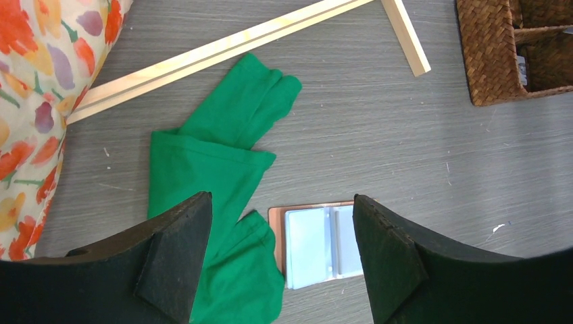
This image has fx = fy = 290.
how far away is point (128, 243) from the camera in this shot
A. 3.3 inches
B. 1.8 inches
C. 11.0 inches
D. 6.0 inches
A

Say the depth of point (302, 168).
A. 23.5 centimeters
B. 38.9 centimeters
B

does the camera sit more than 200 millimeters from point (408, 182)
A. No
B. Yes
B

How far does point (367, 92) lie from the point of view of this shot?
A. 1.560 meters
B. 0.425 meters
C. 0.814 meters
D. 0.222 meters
B

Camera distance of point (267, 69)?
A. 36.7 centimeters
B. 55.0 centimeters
A

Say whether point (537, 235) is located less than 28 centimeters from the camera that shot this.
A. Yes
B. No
B

